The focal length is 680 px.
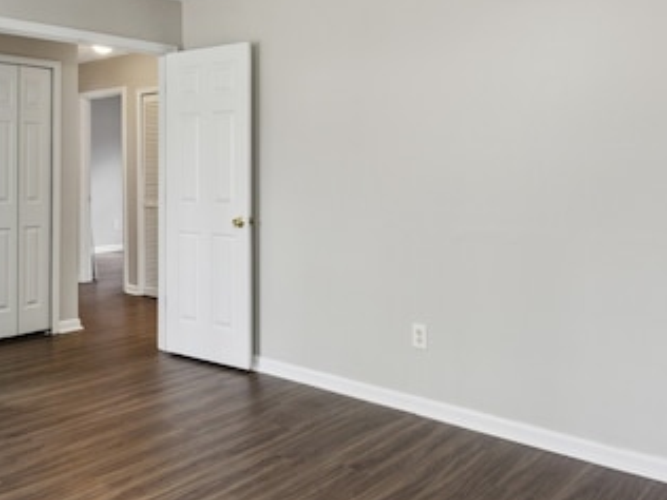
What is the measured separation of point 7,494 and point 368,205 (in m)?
2.27

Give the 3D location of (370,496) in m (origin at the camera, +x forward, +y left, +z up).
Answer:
(2.84, -0.12, -0.95)

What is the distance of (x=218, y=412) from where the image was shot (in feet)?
11.9

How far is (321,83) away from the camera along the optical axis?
3.98 m

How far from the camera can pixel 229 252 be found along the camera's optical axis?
14.2 ft

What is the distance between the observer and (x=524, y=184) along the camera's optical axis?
11.0 feet

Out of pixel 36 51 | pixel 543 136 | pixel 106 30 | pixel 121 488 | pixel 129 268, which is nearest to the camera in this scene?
pixel 121 488

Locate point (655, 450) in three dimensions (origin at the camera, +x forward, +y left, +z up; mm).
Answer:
(3161, -1294, -802)

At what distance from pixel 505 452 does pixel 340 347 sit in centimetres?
107

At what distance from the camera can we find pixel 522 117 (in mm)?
3330

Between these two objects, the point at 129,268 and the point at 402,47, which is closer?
the point at 402,47

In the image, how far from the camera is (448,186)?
3587 millimetres

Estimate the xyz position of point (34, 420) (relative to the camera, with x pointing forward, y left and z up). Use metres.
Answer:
(3.37, 1.51, -0.86)

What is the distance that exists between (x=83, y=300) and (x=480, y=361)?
171 inches

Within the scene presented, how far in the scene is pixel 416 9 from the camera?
11.8ft

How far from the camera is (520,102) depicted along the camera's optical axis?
10.9 feet

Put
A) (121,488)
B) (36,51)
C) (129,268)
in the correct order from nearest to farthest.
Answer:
(121,488), (36,51), (129,268)

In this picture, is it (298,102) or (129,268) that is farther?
(129,268)

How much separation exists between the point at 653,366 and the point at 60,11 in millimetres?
3514

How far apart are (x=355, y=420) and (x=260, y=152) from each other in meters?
1.70

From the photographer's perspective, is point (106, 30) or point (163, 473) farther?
point (106, 30)

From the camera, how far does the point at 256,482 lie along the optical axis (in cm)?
289

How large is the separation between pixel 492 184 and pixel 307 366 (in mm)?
1569
